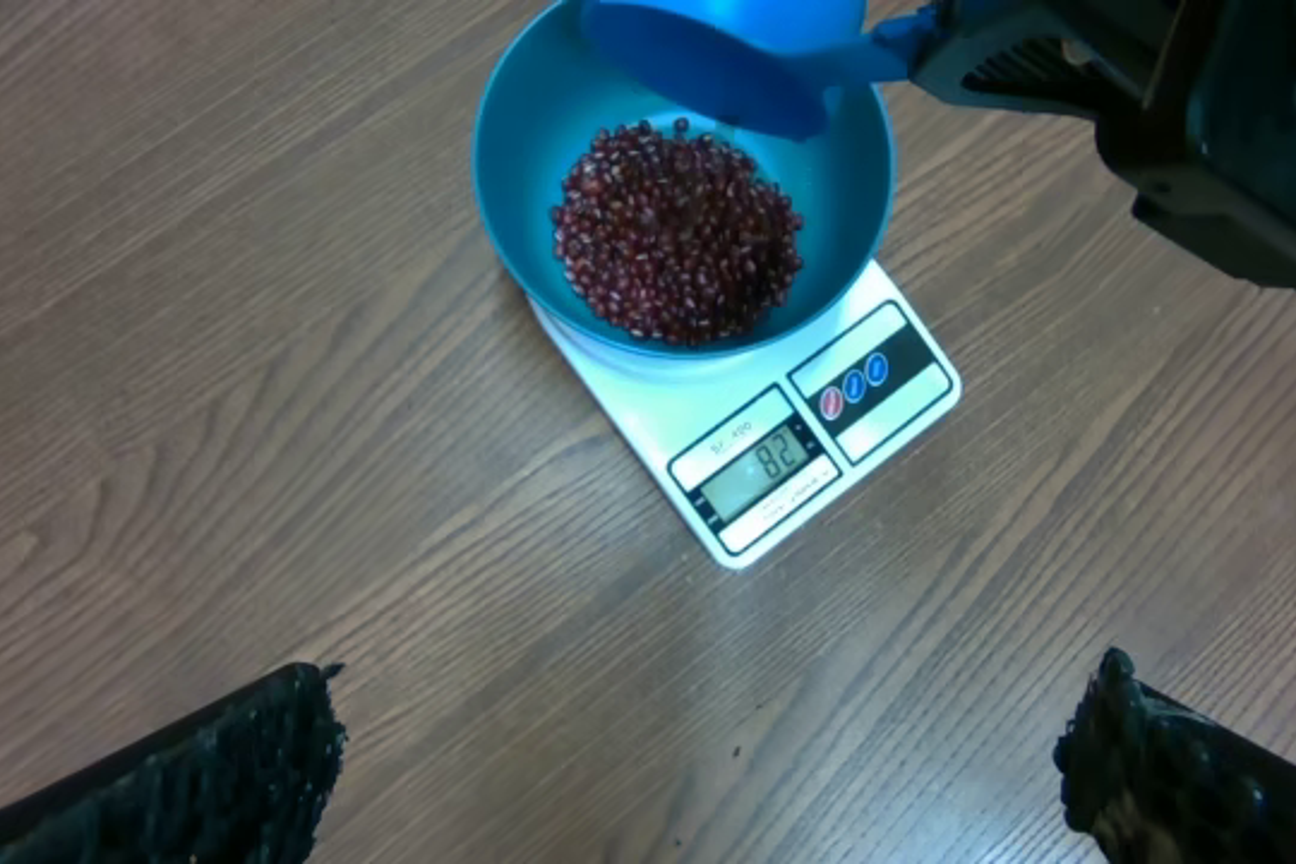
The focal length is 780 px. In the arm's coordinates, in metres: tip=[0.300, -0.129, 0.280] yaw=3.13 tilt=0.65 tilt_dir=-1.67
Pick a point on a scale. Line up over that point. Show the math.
Scale: at (759, 428)
Spot straight below the gripper: (676, 614)
Offset right in the picture ≈ 0.039 m
Offset up in the picture ≈ 0.088 m
Picture right, in the arm's axes = (cos(yaw), sin(yaw)) = (cos(3.13), sin(3.13)) = (-1.000, 0.012)
Picture up, in the arm's axes = (-sin(yaw), cos(yaw)) = (-0.012, -1.000)
Move = offset right * picture right + offset up * picture up = 0.039 * (-1.000, 0.012) + 0.088 * (-0.012, -1.000) = (-0.040, -0.088) m
Target = tip + move = (0.300, -0.129) + (-0.040, -0.088) = (0.260, -0.217) m
Distance to move = sqrt((-0.040)^2 + (-0.088)^2) = 0.097 m
Lined up before moving (within 0.02 m)? 0.097 >= 0.02, so no
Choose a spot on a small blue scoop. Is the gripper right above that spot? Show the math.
Small blue scoop: at (745, 58)
Spot straight below the gripper: (676, 614)
Offset right in the picture ≈ 0.015 m
Offset up in the picture ≈ 0.165 m
Picture right, in the arm's axes = (cos(yaw), sin(yaw)) = (cos(3.13), sin(3.13)) = (-1.000, 0.012)
Picture up, in the arm's axes = (-sin(yaw), cos(yaw)) = (-0.012, -1.000)
Move = offset right * picture right + offset up * picture up = 0.015 * (-1.000, 0.012) + 0.165 * (-0.012, -1.000) = (-0.017, -0.165) m
Target = tip + move = (0.300, -0.129) + (-0.017, -0.165) = (0.283, -0.294) m
Distance to move = sqrt((-0.017)^2 + (-0.165)^2) = 0.166 m
Lined up (within 0.02 m)? 0.166 >= 0.02, so no
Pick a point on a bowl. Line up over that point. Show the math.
Bowl: at (558, 97)
Spot straight below the gripper: (676, 614)
Offset right in the picture ≈ -0.056 m
Offset up in the picture ≈ 0.224 m
Picture right, in the arm's axes = (cos(yaw), sin(yaw)) = (cos(3.13), sin(3.13)) = (-1.000, 0.012)
Picture up, in the arm's axes = (-sin(yaw), cos(yaw)) = (-0.012, -1.000)
Move = offset right * picture right + offset up * picture up = -0.056 * (-1.000, 0.012) + 0.224 * (-0.012, -1.000) = (0.053, -0.225) m
Target = tip + move = (0.300, -0.129) + (0.053, -0.225) = (0.353, -0.354) m
Distance to move = sqrt(0.053^2 + (-0.225)^2) = 0.231 m
Lined up before moving (within 0.02 m)? 0.231 >= 0.02, so no
